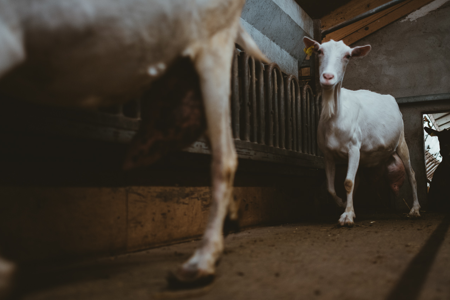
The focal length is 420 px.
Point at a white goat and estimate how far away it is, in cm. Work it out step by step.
Position in the image: (356, 124)
Edge pixels: (332, 40), (408, 214)
Span in pixels = sqrt((408 - 332)^2 + (214 - 40)^2) = 190 px
Actual span: about 111.1 cm
Distance from the camera = focal length * actual span / span in pixels = 420 * 111.1 / 190 = 245.6 cm
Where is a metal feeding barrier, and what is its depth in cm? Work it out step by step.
Position in the image: (272, 106)
Edge pixels: (232, 67), (316, 151)
Span in pixels = sqrt((316 - 232)^2 + (151 - 67)^2) = 119 px
Actual span: about 68.5 cm
Distance from the camera = focal length * actual span / span in pixels = 420 * 68.5 / 119 = 241.8 cm
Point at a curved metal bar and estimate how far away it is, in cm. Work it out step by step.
Position in the image: (235, 97)
Edge pixels: (235, 49), (236, 138)
Span in pixels = sqrt((236 - 235)^2 + (138 - 49)^2) = 89 px
Actual span: about 42.6 cm
Distance from the camera = focal length * actual span / span in pixels = 420 * 42.6 / 89 = 201.0 cm
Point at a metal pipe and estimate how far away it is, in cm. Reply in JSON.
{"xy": [427, 98], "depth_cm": 364.1}
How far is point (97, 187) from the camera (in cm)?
140.0
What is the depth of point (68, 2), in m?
0.906
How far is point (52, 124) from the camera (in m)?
1.220
